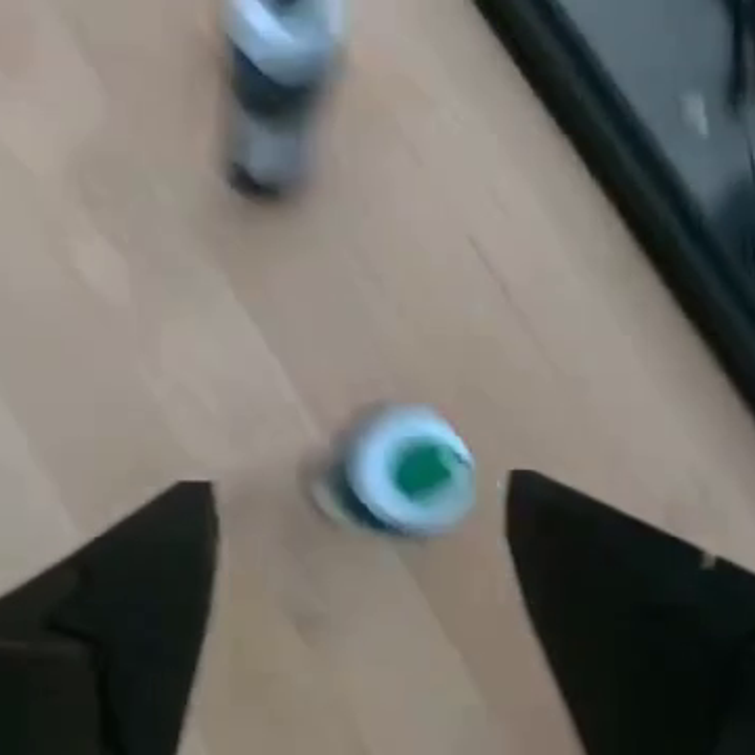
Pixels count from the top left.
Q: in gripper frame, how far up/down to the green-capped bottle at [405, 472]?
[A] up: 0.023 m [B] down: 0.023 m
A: B
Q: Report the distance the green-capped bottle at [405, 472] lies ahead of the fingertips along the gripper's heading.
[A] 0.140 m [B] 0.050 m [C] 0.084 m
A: B
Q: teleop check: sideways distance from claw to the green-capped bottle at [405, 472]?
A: right: 0.015 m
